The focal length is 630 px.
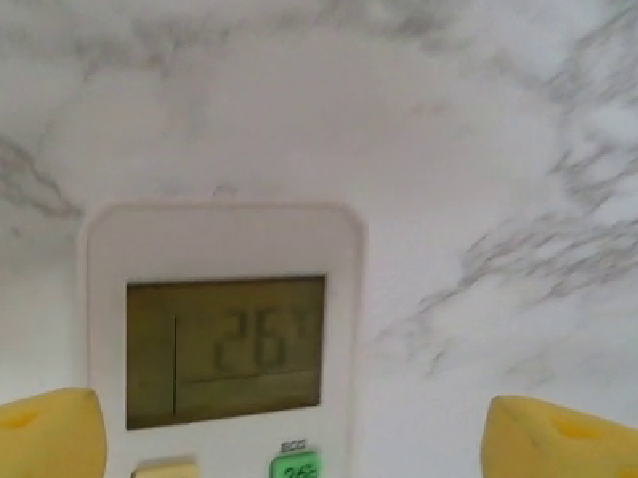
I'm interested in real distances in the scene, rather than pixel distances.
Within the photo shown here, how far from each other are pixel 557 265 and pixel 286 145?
8.4cm

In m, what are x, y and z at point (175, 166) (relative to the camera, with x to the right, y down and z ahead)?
(-0.028, -0.014, 0.122)

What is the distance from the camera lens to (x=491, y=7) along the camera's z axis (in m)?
0.15

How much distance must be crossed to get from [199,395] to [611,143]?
5.06 inches

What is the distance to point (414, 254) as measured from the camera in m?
0.15

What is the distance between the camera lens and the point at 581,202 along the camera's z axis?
0.558 ft

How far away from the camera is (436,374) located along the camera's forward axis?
0.16 m

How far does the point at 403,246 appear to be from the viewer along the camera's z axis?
0.15 metres

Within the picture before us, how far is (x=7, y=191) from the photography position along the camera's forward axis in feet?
0.36

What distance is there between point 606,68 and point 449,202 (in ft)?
0.20

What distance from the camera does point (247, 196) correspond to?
0.13m

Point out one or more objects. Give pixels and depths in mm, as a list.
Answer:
- display remote (225,395): 116 mm

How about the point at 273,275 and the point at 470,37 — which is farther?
the point at 470,37

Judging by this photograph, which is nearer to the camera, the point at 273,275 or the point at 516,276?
the point at 273,275

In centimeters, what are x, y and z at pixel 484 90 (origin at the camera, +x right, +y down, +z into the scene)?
(4.0, -3.6, 15.2)

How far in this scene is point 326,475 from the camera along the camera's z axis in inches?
4.98

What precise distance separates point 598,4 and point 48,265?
0.15 metres

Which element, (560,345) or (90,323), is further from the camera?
(560,345)
